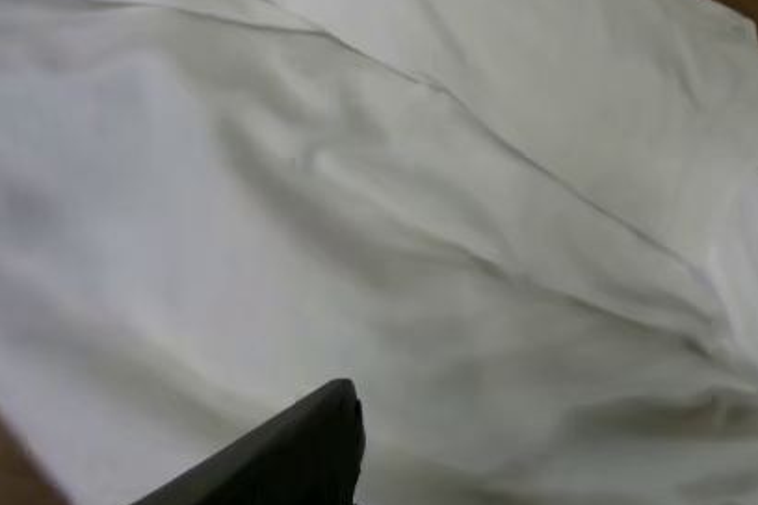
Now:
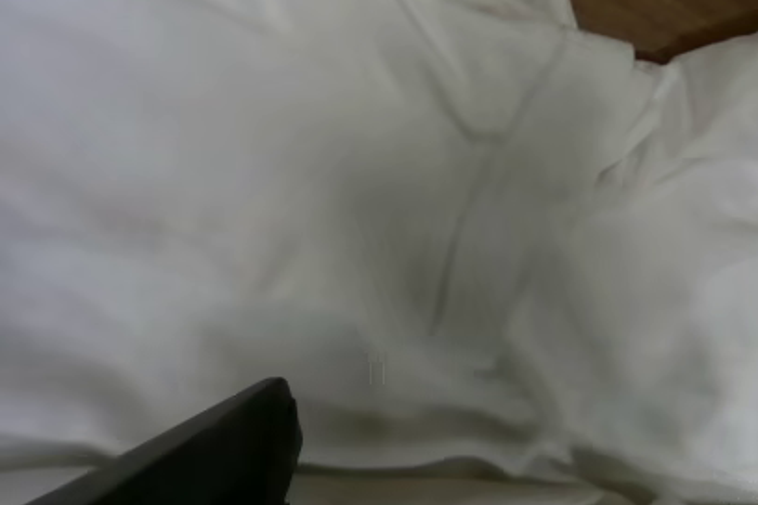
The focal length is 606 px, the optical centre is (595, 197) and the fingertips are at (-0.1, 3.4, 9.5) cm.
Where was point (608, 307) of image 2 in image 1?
out of view
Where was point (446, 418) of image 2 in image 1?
[668, 299]
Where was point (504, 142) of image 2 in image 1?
[717, 114]
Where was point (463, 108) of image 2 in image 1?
[696, 90]
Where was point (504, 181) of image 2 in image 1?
[717, 137]
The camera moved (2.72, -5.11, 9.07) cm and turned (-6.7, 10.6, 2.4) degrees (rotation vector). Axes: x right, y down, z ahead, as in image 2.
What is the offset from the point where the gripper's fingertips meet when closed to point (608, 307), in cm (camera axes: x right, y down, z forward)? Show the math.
Same point in image 1: out of view, so can't triangulate
Depth ≈ 20.8 cm
Right of the camera = (x - centre x) × depth / focal length = (608 - 595) × 20.8 / 606 = 0.4 cm
Down from the camera = (y - centre y) × depth / focal length = (307 - 197) × 20.8 / 606 = 3.8 cm
Offset = (right, down, depth) - fingertips = (0.4, 3.8, 20.8) - (-0.1, 3.4, 9.5) = (0.5, 0.4, 11.3) cm
Between the fingers? no
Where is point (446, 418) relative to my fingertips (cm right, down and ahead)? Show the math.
Same point in image 1: (668, 299)
Lens distortion: small
Corrected for the turn = (668, 299) rotated by (6.7, -10.6, -2.4) degrees = (558, 226)
Parallax in y = 226 - 418 = -192 px
Pixels from centre = 226 - 197 = 29 px
Depth = (focal length × move down - pixels from centre × move ahead) / parallax = (606 × (-5.11) - 29 × 9.07) / (-192) = (-3096.66 - 263.03) / (-192) = -3359.69 / (-192) = 17.5 cm
Right of the camera = (x - centre x) × depth / focal length = (446 - 595) × 17.5 / 606 = -4.3 cm
Down from the camera = (y - centre y) × depth / focal length = (418 - 197) × 17.5 / 606 = 6.4 cm
Offset = (right, down, depth) - fingertips = (-4.3, 6.4, 17.5) - (-0.1, 3.4, 9.5) = (-4.2, 3.0, 8.0) cm
Between the fingers? no
